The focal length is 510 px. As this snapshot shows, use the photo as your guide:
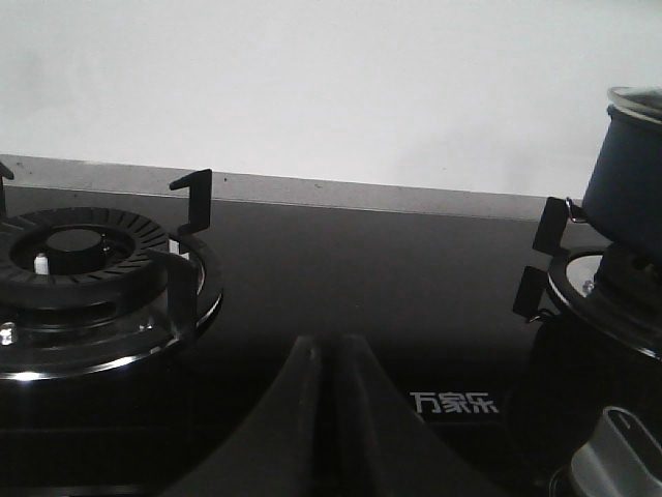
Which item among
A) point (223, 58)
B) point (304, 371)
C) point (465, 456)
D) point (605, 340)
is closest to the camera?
point (304, 371)

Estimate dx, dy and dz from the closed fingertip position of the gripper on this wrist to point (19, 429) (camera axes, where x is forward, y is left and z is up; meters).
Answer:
(0.111, 0.137, -0.056)

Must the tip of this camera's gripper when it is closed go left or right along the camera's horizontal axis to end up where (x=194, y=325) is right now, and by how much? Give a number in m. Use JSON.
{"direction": "left", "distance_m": 0.070}

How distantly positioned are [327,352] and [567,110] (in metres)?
0.459

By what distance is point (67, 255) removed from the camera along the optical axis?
0.299m

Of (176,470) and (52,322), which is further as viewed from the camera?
(52,322)

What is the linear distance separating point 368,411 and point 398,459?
0.50 inches

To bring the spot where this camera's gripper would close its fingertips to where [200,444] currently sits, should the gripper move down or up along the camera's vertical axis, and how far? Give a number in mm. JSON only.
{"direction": "down", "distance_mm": 65}

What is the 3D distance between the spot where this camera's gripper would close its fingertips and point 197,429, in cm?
15.1

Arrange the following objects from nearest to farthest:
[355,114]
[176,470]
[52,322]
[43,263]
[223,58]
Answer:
[176,470] → [52,322] → [43,263] → [223,58] → [355,114]

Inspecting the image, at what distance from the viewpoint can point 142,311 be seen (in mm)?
294

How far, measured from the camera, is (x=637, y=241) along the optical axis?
33.5cm

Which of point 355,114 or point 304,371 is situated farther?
point 355,114

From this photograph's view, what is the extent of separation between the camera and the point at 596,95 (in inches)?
23.64

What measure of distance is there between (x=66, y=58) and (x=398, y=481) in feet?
1.807

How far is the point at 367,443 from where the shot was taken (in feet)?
0.243

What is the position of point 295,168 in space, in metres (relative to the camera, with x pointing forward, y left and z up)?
(0.583, 0.041, 0.068)

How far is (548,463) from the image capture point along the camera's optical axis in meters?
0.245

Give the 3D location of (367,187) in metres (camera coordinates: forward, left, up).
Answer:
(0.591, -0.042, 0.046)

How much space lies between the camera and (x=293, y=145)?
57.1cm

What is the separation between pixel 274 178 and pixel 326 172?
0.060 metres

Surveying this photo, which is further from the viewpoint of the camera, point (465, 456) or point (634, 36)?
point (634, 36)

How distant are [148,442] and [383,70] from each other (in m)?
0.440

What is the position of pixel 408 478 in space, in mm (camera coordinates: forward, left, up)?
(65, -10, -32)

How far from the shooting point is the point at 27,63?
50.2 centimetres

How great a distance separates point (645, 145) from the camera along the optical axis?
321mm

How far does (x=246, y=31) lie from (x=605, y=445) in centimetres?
46.1
